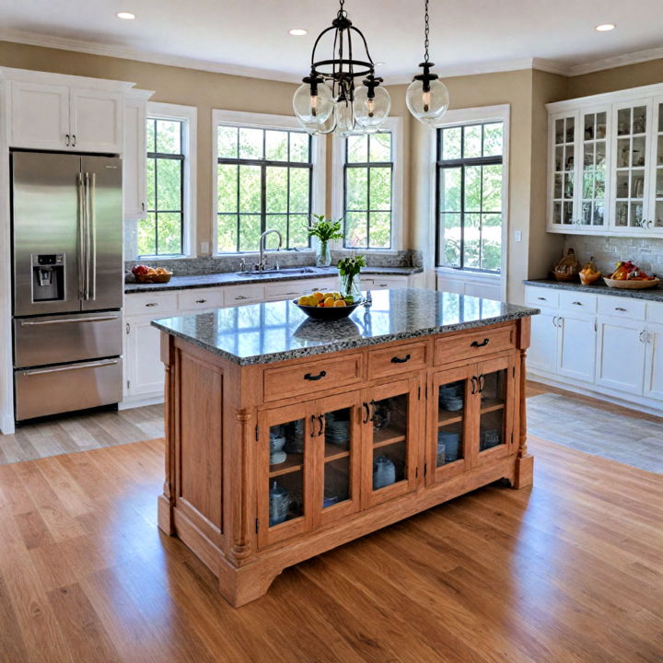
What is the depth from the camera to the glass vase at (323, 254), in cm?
653.9
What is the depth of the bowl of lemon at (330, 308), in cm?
335.9
